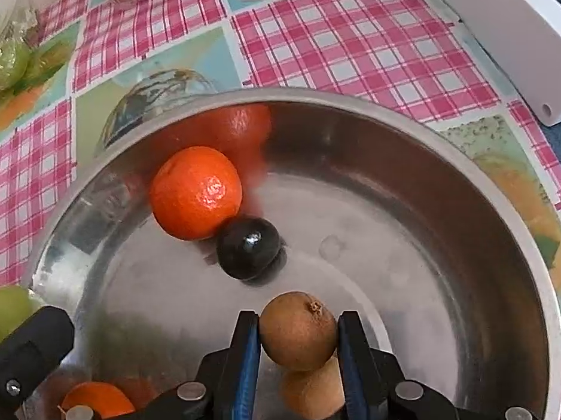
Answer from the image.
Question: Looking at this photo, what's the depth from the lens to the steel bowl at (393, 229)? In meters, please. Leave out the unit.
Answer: 0.152

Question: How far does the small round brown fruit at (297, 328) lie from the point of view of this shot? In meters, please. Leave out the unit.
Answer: 0.109

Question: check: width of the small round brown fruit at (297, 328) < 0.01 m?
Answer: no

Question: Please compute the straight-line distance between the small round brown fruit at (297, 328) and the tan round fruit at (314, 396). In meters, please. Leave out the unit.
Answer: 0.032

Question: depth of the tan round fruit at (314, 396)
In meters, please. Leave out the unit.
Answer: 0.121

